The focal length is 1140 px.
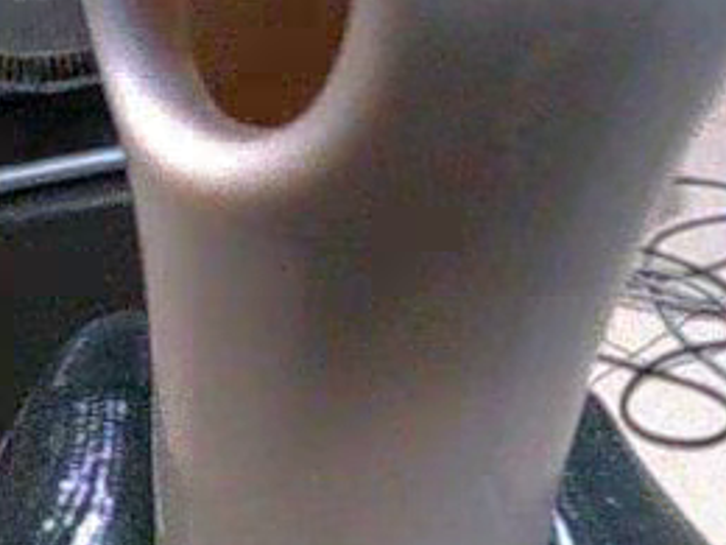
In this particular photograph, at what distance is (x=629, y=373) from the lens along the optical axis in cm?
115.6

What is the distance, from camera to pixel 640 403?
112.1 cm

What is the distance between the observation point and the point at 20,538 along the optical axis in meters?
0.059

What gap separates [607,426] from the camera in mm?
76

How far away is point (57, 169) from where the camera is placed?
92.8 centimetres

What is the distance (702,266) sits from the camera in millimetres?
1295

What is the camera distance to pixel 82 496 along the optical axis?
0.062 metres

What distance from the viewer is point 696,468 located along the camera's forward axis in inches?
41.42
